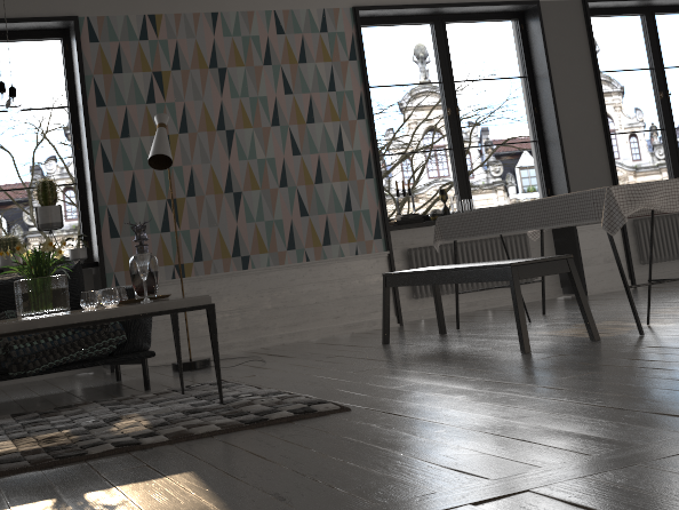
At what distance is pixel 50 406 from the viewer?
5.56 meters

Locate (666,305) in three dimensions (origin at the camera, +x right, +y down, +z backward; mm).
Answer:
(2172, 325, -6946)

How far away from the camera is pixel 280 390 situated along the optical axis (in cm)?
501

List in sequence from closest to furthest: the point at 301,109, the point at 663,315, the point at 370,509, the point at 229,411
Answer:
the point at 370,509 → the point at 229,411 → the point at 663,315 → the point at 301,109

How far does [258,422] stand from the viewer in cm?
397

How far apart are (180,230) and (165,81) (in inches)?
44.9

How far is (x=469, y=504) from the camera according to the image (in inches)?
95.7

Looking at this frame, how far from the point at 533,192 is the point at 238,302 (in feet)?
128

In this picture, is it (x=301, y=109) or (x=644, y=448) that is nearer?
(x=644, y=448)

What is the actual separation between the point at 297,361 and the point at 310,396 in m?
1.67

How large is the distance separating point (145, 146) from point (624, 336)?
3777mm

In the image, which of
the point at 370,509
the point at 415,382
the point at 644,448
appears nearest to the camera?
the point at 370,509

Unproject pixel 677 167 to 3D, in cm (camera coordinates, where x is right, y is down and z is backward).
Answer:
(318, -83, -969)

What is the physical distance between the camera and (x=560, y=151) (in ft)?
29.2

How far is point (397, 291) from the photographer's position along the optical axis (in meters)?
8.20

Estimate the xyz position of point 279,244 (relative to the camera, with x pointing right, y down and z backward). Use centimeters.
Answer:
(-47, -9, -787)

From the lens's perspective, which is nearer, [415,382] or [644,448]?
[644,448]

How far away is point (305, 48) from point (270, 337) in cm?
231

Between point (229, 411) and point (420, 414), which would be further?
point (229, 411)

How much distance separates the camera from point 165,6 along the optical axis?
7601 mm

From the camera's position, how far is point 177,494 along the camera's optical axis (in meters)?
2.92

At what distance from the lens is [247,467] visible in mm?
3202

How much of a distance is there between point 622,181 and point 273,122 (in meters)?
42.0
